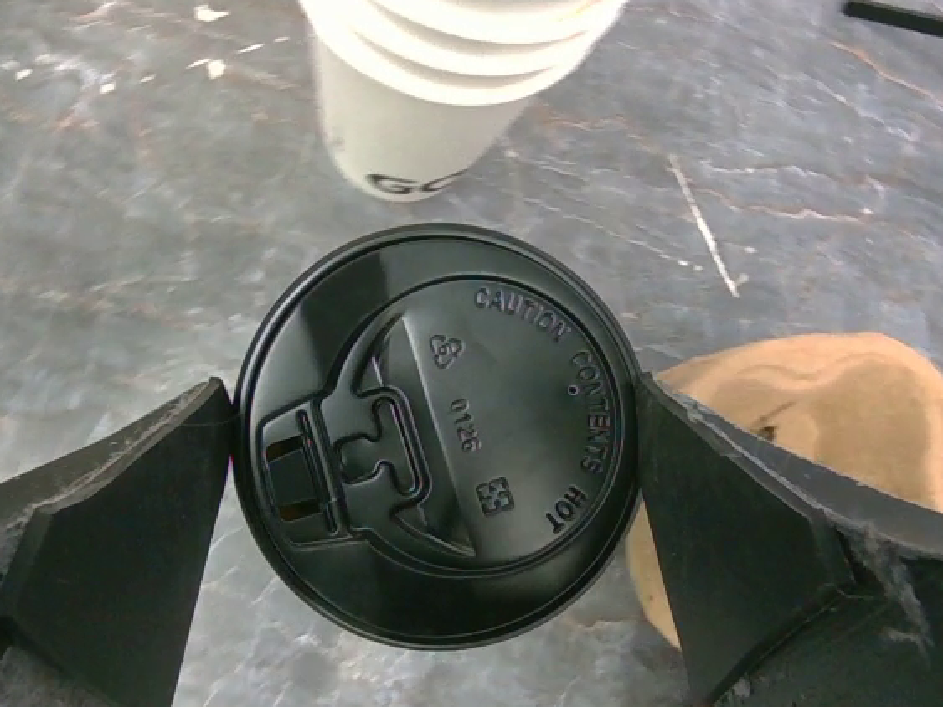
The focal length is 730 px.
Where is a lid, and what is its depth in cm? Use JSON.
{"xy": [439, 481], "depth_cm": 14.0}
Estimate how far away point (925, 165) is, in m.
0.356
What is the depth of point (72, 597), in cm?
8.4
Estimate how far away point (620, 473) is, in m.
0.143
